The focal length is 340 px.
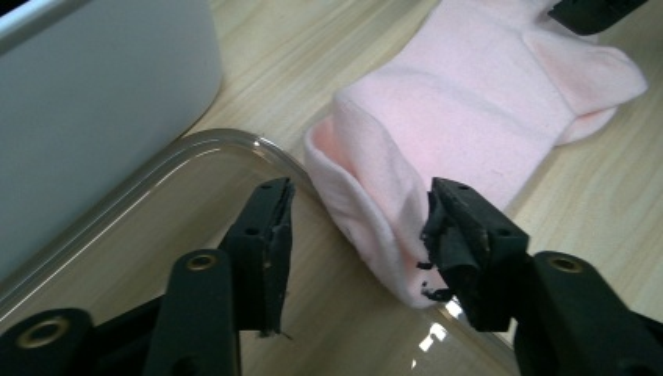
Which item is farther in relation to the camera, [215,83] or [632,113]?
[632,113]

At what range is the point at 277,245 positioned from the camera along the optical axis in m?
0.07

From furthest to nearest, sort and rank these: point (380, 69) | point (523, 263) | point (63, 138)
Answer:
1. point (380, 69)
2. point (63, 138)
3. point (523, 263)

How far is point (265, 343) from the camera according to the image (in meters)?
0.12

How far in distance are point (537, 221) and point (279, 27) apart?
0.15 metres

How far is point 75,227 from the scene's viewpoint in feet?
0.41

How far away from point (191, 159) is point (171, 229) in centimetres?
3.0

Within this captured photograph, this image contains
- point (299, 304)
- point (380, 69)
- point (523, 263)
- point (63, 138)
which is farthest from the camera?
point (380, 69)

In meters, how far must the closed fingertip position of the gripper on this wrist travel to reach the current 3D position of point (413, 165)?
0.03

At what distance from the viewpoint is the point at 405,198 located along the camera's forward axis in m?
0.10

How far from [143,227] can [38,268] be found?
0.04 m

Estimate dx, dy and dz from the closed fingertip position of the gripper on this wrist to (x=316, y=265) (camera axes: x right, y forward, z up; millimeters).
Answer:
(-15, 18, -22)

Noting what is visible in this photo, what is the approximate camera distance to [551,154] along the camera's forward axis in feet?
0.50

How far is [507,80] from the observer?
157mm

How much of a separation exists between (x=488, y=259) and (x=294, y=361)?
0.08 m

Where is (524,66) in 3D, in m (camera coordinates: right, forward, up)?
(0.092, 0.161, 0.058)

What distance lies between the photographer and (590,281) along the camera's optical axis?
2.41 inches

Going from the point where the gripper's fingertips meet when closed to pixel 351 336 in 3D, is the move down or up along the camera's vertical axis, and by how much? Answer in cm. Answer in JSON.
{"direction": "down", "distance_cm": 4.6}

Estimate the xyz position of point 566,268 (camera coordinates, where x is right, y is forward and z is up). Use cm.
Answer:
(4.5, 6.5, -1.5)

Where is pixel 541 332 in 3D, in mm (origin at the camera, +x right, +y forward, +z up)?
(38, 61, -26)

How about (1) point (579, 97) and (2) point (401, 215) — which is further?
(1) point (579, 97)

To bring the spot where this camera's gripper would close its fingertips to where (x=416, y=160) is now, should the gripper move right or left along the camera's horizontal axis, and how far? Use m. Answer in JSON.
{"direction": "right", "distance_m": 0.024}

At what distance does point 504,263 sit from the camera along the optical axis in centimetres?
7.0

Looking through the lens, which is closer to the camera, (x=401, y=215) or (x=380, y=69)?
(x=401, y=215)

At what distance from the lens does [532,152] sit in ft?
0.47

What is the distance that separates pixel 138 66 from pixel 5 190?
49mm

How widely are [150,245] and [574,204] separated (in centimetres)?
17.6
